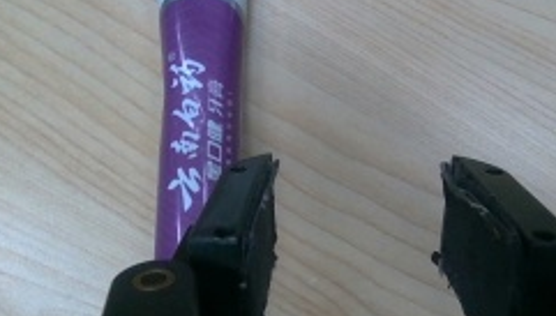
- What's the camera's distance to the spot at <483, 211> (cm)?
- about 8.4cm
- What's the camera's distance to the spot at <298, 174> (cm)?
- about 20.3cm
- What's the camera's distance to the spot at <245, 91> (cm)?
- about 20.8cm
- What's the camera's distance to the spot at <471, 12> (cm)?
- about 21.4cm
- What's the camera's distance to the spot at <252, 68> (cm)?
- about 21.0cm
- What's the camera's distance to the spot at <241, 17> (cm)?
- about 19.8cm
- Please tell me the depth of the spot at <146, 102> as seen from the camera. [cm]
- about 20.7cm
